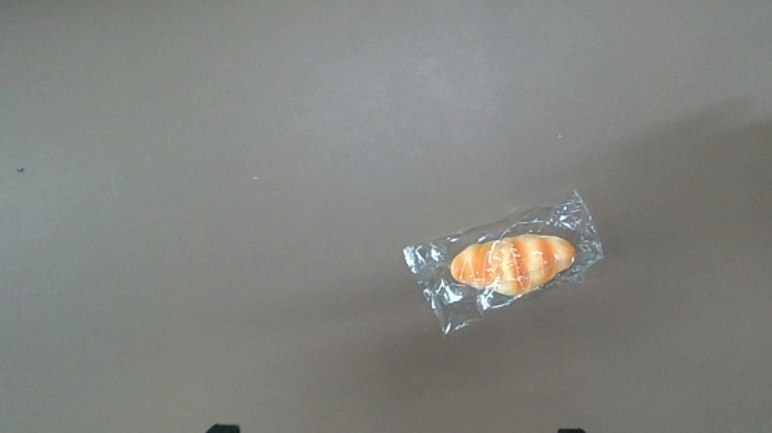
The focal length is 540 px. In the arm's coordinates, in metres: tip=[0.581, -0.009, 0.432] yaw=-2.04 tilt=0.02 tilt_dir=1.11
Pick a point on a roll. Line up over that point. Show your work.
Roll: at (513, 260)
Going straight down, the gripper lands at: (430, 217)
Offset right in the image ~ 0.089 m
Offset up in the image ~ -0.043 m
Image right, in the arm's axes = (cos(yaw), sin(yaw)) = (cos(-2.04), sin(-2.04)) = (-0.452, -0.892)
Image up, in the arm's axes = (-sin(yaw), cos(yaw)) = (0.892, -0.452)
Move = offset right * image right + offset up * image up = 0.089 * (-0.452, -0.892) + (-0.043) * (0.892, -0.452) = (-0.079, -0.060) m
Goal = tip + move = (0.581, -0.009) + (-0.079, -0.060) = (0.502, -0.069) m
Distance to move = sqrt((-0.079)**2 + (-0.060)**2) = 0.099 m
Lined up already (within 0.02 m)? 0.099 >= 0.02, so no
